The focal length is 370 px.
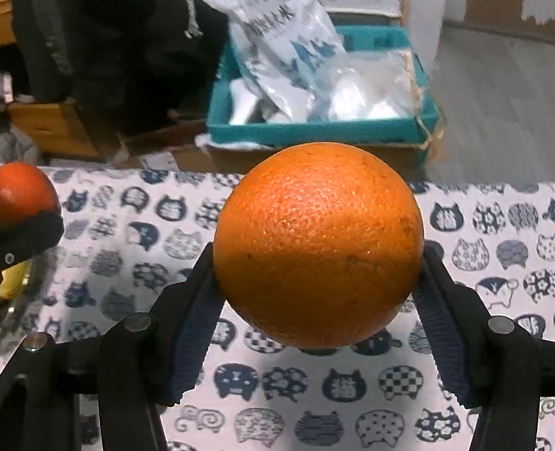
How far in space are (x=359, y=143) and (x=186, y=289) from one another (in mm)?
479

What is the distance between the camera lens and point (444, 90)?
3.553ft

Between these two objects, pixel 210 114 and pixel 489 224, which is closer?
pixel 489 224

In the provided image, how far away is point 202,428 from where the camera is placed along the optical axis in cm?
29.2

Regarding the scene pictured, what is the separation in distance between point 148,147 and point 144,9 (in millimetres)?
382

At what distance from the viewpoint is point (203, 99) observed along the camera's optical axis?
35.67 inches

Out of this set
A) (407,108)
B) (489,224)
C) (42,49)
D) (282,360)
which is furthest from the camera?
(42,49)

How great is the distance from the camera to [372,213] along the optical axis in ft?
0.299

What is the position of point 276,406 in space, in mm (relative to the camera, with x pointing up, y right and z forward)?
(-163, -5, 302)

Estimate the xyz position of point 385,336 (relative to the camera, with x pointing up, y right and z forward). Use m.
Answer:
(-0.108, 0.099, 0.330)

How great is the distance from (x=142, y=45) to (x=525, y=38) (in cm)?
163.9

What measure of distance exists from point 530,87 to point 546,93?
0.073 meters

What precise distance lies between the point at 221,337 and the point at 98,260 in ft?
0.515

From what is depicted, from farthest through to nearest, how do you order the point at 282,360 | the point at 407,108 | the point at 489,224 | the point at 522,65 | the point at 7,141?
the point at 522,65
the point at 7,141
the point at 407,108
the point at 489,224
the point at 282,360

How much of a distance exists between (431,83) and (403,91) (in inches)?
29.84

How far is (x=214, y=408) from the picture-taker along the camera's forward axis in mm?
304

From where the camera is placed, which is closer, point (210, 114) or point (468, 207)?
point (468, 207)

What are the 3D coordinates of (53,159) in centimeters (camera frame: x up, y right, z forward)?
(17.6, -72.5, 101.5)

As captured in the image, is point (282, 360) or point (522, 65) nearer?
point (282, 360)

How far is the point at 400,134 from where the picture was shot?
0.510m

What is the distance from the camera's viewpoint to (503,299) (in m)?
0.321

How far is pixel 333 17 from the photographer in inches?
25.81

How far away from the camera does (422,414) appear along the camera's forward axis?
28.0cm
